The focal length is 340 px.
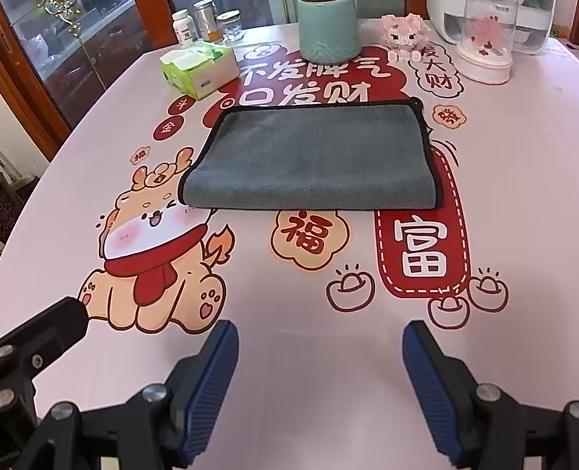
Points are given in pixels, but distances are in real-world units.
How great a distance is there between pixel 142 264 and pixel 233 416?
0.678 ft

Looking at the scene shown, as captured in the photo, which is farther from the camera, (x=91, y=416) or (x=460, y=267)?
(x=460, y=267)

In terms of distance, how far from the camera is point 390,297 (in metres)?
0.293

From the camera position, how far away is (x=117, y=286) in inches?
14.19

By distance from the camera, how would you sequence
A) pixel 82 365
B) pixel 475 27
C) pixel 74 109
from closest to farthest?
pixel 82 365, pixel 475 27, pixel 74 109

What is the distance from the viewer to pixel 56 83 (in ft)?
3.628

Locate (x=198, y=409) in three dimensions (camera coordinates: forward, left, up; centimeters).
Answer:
(8.1, 2.6, -4.7)

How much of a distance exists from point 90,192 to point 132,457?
524 millimetres

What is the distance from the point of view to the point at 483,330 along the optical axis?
25.5 cm

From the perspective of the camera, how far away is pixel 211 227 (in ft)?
1.246

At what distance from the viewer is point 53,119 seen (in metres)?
1.101

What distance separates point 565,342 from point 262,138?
1.407ft

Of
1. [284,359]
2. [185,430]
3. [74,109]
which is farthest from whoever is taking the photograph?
[74,109]

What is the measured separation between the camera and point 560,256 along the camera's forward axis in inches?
10.70

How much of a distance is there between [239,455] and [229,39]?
812mm

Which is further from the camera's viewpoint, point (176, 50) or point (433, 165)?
point (176, 50)

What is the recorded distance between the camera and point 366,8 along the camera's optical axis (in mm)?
685

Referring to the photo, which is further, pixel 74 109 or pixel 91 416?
pixel 74 109

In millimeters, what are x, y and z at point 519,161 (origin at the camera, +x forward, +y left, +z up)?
(350, -293, 97)

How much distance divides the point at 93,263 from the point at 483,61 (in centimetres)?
65.4

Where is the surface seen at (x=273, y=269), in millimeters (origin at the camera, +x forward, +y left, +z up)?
(333, 16, -35)

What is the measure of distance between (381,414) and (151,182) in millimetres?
408

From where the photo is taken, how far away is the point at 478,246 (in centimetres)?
30.1
